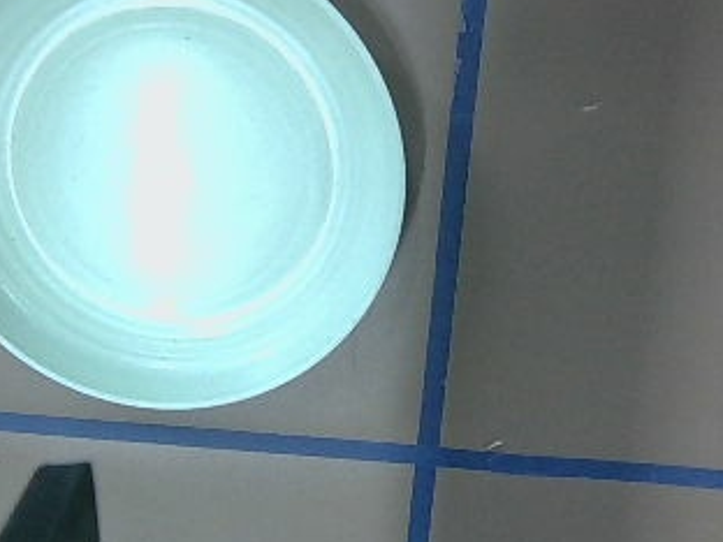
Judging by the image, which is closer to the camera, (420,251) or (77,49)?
(77,49)

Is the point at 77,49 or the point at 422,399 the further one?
the point at 422,399

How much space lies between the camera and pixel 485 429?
48.7cm

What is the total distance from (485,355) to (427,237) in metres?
0.060

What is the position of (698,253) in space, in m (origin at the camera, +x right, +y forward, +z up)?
(0.141, 0.457, 0.007)

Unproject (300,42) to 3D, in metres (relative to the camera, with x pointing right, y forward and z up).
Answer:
(-0.024, 0.420, 0.089)

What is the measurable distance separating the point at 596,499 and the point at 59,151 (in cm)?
28.1

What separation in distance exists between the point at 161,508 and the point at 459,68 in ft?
0.799

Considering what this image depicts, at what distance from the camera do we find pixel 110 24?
423mm

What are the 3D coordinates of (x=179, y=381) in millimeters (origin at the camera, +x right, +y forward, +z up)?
(-77, 460, -46)

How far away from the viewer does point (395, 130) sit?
421 millimetres

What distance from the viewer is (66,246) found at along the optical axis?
0.455 meters

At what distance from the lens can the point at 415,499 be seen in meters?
0.500

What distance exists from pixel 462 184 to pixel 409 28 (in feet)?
0.223

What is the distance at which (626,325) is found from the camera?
469 mm

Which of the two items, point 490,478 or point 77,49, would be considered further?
point 490,478

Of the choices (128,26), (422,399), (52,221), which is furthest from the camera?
(422,399)

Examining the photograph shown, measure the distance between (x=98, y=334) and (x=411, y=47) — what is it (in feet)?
0.587

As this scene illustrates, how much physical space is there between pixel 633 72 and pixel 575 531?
0.210m

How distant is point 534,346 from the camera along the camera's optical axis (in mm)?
473

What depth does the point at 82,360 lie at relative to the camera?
18.09 inches

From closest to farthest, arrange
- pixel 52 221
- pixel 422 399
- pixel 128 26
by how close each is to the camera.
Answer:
pixel 128 26
pixel 52 221
pixel 422 399

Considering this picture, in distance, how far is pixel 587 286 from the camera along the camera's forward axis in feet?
1.519
